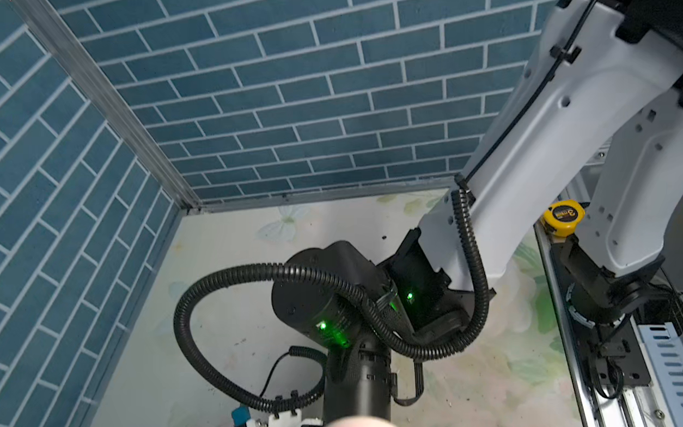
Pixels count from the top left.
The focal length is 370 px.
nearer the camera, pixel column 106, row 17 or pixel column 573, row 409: pixel column 573, row 409
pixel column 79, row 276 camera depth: 62.9 cm
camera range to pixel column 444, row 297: 28.0 cm
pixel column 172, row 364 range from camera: 60.5 cm
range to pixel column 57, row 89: 63.3 cm
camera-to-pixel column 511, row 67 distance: 58.3 cm
